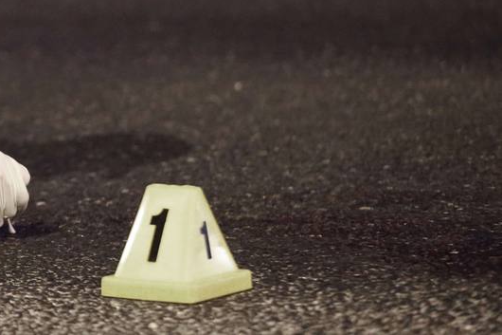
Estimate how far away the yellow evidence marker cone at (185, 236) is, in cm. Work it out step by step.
Edges: (101, 281), (252, 280)
Actual size ≈ 23.2 cm
Apparent size = √((252 − 101)² + (281 − 280)²) = 151 px
Focal length ≈ 4130 px
Distance = focal length × actual size ÷ apparent size = 4130 × 23.2 ÷ 151 = 634.5 cm
